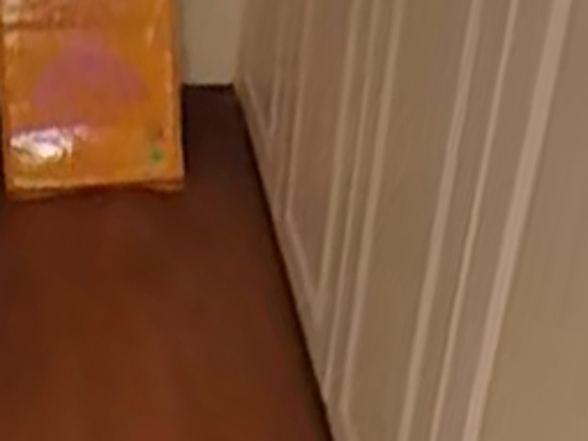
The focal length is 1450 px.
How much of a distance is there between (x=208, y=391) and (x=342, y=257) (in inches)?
8.39

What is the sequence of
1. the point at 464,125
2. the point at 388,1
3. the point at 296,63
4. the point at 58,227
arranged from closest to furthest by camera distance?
the point at 464,125
the point at 388,1
the point at 296,63
the point at 58,227

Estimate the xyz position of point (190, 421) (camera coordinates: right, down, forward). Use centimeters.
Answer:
(-11.1, 21.5, 155.4)

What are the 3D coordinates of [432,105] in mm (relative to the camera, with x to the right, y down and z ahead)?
(114, -95, 1192)

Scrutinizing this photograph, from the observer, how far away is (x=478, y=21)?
40.72 inches

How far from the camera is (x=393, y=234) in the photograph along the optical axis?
1.338 metres

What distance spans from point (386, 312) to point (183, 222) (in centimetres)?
47.8

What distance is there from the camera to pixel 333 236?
5.046ft

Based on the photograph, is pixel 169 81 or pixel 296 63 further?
pixel 169 81

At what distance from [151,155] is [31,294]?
0.773ft

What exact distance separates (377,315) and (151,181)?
53.0 cm

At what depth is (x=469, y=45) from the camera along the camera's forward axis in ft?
3.510

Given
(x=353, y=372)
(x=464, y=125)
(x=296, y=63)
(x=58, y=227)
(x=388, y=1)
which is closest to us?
(x=464, y=125)

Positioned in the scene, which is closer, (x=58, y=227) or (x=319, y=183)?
(x=319, y=183)

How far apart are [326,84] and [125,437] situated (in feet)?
1.446

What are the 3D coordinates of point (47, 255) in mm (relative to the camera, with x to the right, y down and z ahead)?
(-303, 43, 1788)

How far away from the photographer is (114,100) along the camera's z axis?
5.963ft

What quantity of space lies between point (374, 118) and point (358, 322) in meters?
0.216

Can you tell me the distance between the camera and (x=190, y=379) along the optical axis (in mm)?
1589

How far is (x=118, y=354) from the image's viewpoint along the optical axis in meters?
1.654

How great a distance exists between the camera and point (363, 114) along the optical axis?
55.03 inches

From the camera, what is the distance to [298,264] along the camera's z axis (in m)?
1.648

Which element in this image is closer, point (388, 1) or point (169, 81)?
point (388, 1)
